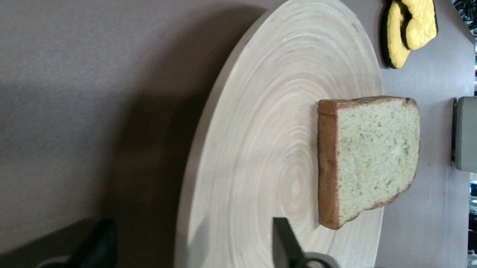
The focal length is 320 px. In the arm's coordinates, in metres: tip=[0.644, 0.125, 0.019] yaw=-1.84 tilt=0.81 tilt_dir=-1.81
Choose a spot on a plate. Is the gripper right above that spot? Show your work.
Plate: at (279, 113)
Spot straight below the gripper: (194, 229)
Gap right in the picture ≈ 0.091 m
Gap up in the picture ≈ 0.052 m
Picture right, in the arm's axes = (cos(yaw), sin(yaw)) = (cos(-1.84), sin(-1.84)) = (-0.266, -0.964)
Picture up, in the arm's axes = (-sin(yaw), cos(yaw)) = (0.964, -0.266)
Move = gap right × picture right + gap up × picture up = 0.091 × (-0.266, -0.964) + 0.052 × (0.964, -0.266) = (0.026, -0.102) m
New position = tip + move = (0.644, 0.125) + (0.026, -0.102) = (0.670, 0.023) m
Length of the move = √(0.026² + (-0.102)²) = 0.105 m
Lined up (within 0.02 m)? 0.105 ≥ 0.02, so no
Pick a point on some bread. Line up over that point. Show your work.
Bread: at (369, 155)
Spot straight below the gripper: (194, 229)
Gap right in the picture ≈ 0.205 m
Gap up in the picture ≈ 0.007 m
Picture right, in the arm's axes = (cos(yaw), sin(yaw)) = (cos(-1.84), sin(-1.84)) = (-0.266, -0.964)
Picture up, in the arm's axes = (-sin(yaw), cos(yaw)) = (0.964, -0.266)
Move = gap right × picture right + gap up × picture up = 0.205 × (-0.266, -0.964) + 0.007 × (0.964, -0.266) = (-0.048, -0.199) m
New position = tip + move = (0.644, 0.125) + (-0.048, -0.199) = (0.596, -0.074) m
Length of the move = √((-0.048)² + (-0.199)²) = 0.205 m
Lined up to begin with (within 0.02 m)? 0.205 ≥ 0.02, so no
